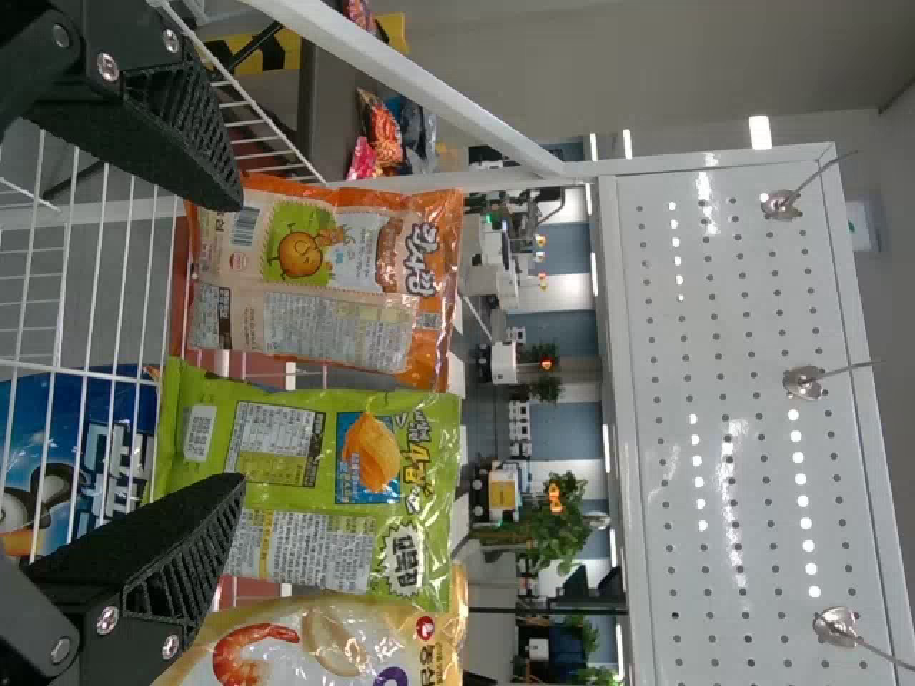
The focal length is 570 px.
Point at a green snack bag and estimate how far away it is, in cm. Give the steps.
Location: (350, 470)
Endpoints: (156, 465), (451, 503)
Apparent span = √((451 − 156)² + (503 − 465)²) = 297 px
Real span ≈ 22.4 cm
Distance = focal length × real span ÷ apparent span = 570 × 22.4 ÷ 297 = 43.0 cm
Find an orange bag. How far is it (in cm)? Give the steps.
Location: (316, 275)
Endpoints: (197, 271), (455, 290)
Apparent span = √((455 − 197)² + (290 − 271)²) = 259 px
Real span ≈ 20.1 cm
Distance = focal length × real span ÷ apparent span = 570 × 20.1 ÷ 259 = 44.2 cm
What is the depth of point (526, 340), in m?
8.292
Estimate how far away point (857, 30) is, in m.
1.873
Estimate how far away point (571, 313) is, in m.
8.183
